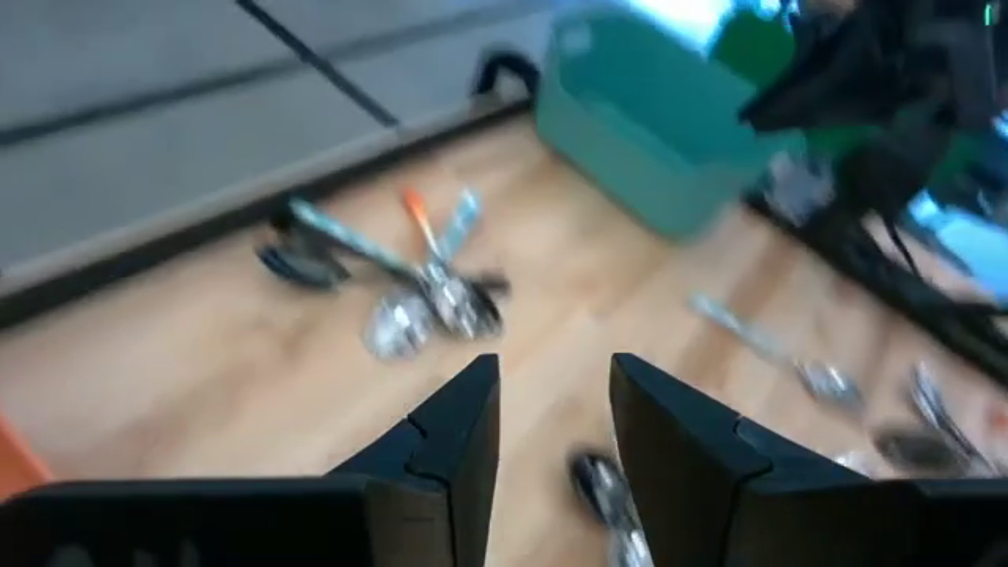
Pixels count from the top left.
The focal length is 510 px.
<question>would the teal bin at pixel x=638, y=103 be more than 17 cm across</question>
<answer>Yep.</answer>
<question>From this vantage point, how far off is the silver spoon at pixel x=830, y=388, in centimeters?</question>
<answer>Roughly 49.0 cm.</answer>
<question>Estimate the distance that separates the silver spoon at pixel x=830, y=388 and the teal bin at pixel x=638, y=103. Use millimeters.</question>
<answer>Roughly 411 mm.</answer>
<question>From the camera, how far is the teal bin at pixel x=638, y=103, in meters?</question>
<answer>Roughly 0.670 m.</answer>
